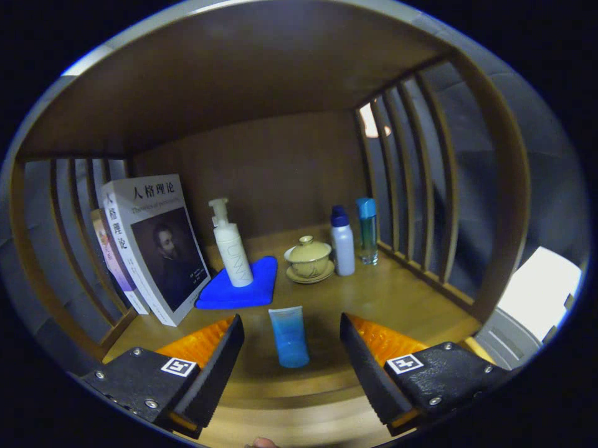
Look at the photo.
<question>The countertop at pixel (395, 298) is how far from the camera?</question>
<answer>9.9in</answer>
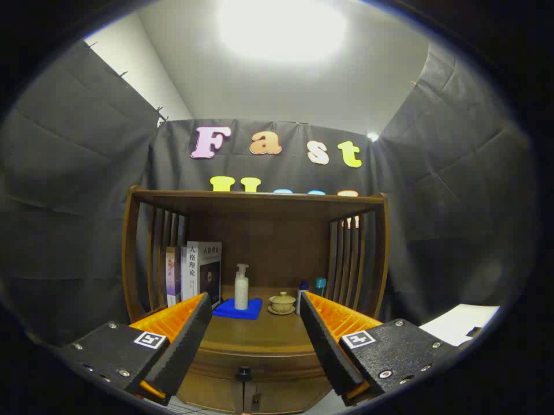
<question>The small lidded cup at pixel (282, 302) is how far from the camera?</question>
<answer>19.5in</answer>
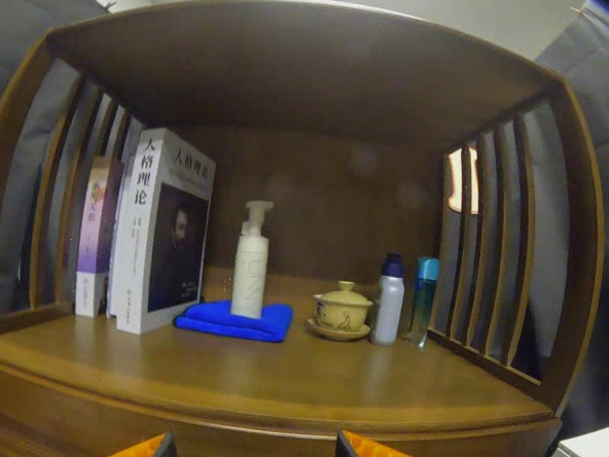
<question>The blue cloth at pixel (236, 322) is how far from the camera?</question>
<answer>15.0in</answer>
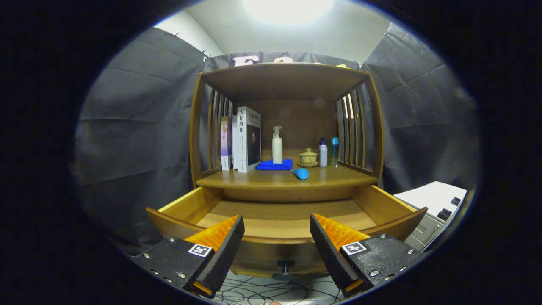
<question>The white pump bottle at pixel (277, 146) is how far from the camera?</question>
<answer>22.4in</answer>
